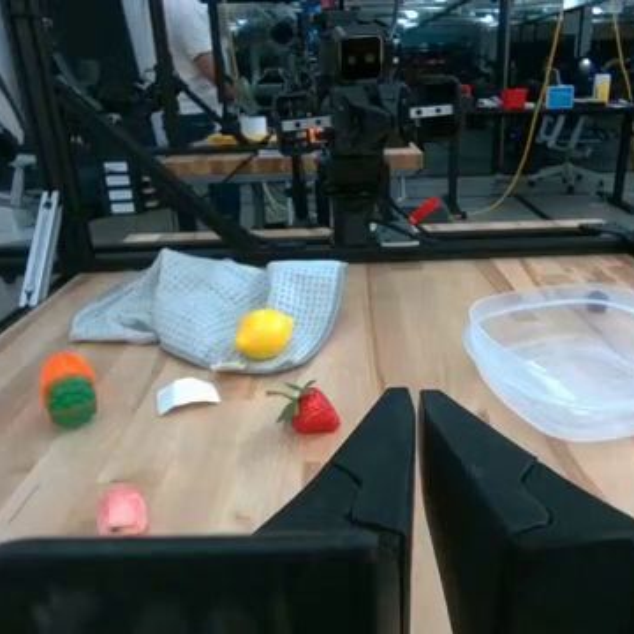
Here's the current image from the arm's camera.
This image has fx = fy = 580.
1. As pictured, are the gripper fingers to the right or the left of the yellow lemon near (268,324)?
Right.
2. Would moving the small white card left or right bring it to the horizontal centre of the image?
Right.
